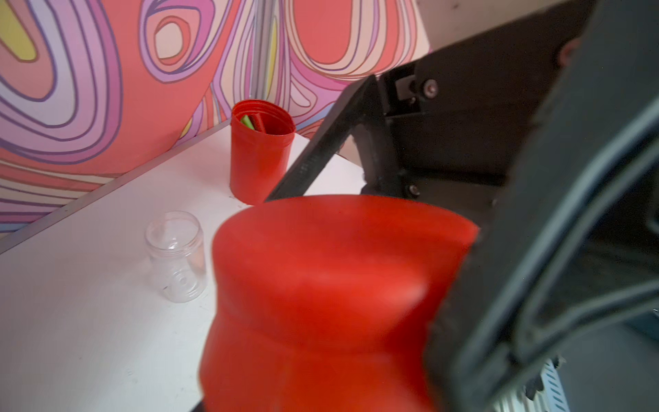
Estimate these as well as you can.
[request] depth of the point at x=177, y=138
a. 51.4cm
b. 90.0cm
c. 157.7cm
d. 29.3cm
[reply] a
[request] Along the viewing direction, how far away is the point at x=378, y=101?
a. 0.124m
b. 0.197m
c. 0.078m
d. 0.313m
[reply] a
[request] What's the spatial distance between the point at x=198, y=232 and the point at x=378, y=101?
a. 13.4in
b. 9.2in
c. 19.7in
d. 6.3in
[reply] b
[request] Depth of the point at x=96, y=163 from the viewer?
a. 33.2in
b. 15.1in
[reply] b
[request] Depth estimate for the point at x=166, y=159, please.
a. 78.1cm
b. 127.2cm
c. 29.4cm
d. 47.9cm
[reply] d
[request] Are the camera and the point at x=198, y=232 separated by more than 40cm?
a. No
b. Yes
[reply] a
